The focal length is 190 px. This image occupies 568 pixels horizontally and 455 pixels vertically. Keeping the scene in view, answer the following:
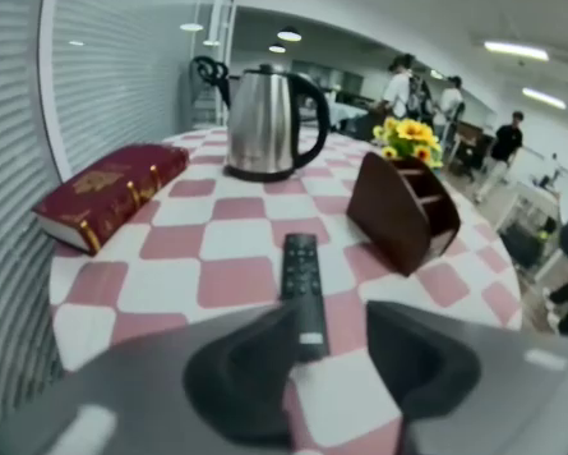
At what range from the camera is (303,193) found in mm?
368

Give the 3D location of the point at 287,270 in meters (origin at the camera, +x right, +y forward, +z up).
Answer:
(0.003, 0.211, -0.047)

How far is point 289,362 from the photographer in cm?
9.1

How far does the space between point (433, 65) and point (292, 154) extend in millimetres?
4652

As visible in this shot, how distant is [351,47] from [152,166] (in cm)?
515.8

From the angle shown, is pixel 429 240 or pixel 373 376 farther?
pixel 429 240

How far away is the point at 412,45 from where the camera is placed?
215.7 cm

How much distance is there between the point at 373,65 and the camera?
3354 millimetres

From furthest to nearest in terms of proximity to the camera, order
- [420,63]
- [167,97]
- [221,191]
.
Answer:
[420,63] > [167,97] > [221,191]

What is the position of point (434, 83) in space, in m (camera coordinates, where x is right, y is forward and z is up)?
(3.404, 2.915, 3.435)

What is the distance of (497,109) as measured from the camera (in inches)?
99.49

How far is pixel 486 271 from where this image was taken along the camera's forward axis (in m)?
0.21

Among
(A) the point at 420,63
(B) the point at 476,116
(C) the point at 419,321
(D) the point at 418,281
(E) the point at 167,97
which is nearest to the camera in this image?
(C) the point at 419,321

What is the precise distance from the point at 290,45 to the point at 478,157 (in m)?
4.94

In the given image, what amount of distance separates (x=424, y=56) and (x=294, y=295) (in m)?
4.75

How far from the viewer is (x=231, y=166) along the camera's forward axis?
1.284 feet

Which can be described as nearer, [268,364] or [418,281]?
[268,364]

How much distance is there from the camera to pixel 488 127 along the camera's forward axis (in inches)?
116.01

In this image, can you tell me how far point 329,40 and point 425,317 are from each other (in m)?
5.26

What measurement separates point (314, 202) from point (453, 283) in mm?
265

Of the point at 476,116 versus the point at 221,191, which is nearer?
the point at 221,191

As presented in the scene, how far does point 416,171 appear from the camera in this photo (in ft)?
0.79

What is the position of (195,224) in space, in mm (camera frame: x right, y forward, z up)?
(-129, 284, 3)
